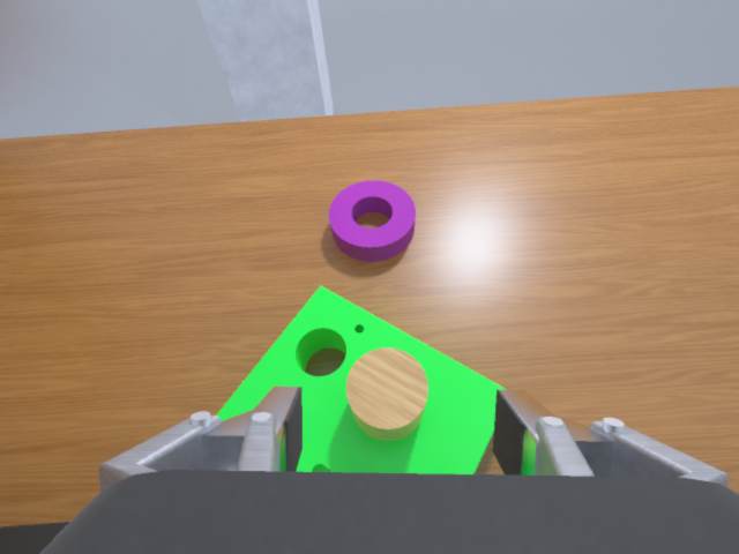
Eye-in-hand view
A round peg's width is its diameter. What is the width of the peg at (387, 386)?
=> about 4 cm
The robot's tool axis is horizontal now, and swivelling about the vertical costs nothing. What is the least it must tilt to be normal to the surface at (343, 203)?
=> about 90°
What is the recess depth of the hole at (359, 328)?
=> about 1 cm
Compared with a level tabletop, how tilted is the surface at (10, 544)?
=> about 0°
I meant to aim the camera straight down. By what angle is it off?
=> about 32°
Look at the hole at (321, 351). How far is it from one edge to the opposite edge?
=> about 3 cm
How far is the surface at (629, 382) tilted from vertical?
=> about 90°
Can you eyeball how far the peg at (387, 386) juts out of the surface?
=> about 3 cm
